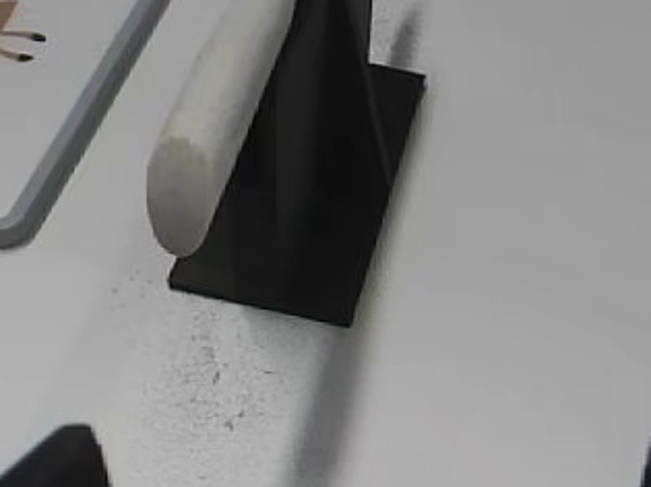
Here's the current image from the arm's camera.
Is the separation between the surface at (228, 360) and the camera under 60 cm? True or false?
True.
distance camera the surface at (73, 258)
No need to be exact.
~44 cm.
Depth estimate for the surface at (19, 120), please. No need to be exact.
~48 cm.
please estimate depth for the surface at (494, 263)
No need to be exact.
~44 cm.
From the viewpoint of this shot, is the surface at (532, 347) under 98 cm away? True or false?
True.
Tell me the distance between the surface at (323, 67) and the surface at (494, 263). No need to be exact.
~12 cm.
